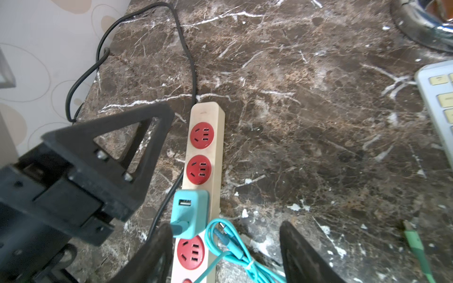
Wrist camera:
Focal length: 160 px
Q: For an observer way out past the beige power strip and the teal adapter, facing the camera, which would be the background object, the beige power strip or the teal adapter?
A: the teal adapter
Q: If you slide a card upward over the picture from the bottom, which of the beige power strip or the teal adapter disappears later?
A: the beige power strip
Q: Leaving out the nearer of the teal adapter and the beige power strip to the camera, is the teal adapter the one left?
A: no
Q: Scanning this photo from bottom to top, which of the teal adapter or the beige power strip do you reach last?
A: the beige power strip
